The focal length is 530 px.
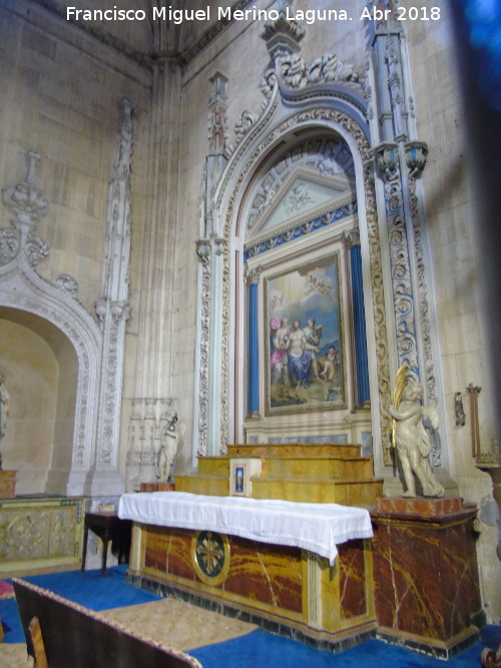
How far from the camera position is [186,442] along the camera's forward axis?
8750 millimetres

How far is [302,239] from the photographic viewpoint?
8.13m

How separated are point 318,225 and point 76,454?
5.29 m

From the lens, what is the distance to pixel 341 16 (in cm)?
785

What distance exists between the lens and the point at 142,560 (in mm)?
6605

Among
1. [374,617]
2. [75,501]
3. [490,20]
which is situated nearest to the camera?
[490,20]

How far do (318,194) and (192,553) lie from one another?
537 centimetres

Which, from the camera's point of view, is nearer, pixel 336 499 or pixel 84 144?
pixel 336 499

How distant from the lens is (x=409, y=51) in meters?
6.68

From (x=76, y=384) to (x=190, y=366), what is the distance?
193 cm

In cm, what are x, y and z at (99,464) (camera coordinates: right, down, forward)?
(-245, 212, 866)

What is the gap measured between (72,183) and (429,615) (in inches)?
341

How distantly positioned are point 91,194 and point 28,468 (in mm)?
4988

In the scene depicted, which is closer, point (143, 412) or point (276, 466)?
point (276, 466)

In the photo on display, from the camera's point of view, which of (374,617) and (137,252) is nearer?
(374,617)

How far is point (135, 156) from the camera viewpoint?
10.6 metres

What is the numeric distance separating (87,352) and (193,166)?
13.6 feet

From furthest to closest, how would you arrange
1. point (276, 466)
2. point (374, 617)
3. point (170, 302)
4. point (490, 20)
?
point (170, 302), point (276, 466), point (374, 617), point (490, 20)

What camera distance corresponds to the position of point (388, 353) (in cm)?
594

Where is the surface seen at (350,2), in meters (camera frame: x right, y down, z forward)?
(1.46, -4.85, 7.79)

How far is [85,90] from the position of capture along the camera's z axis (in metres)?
10.2

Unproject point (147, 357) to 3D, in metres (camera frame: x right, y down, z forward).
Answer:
(-1.85, 0.41, 9.57)

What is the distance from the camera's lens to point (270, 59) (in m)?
9.04
